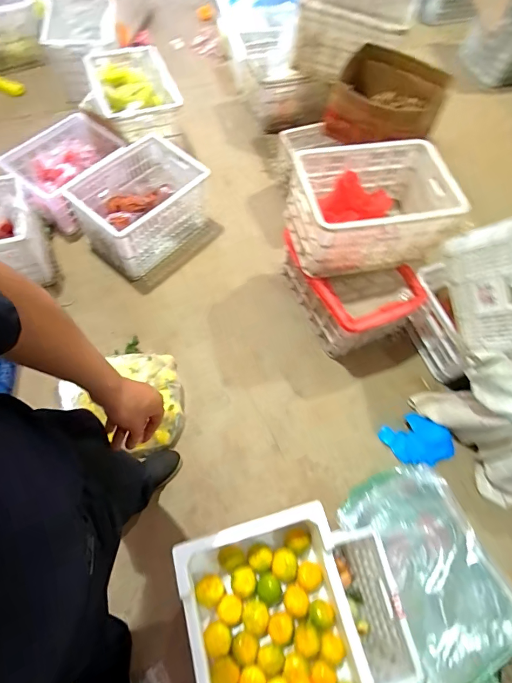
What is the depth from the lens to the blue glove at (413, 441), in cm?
140.8
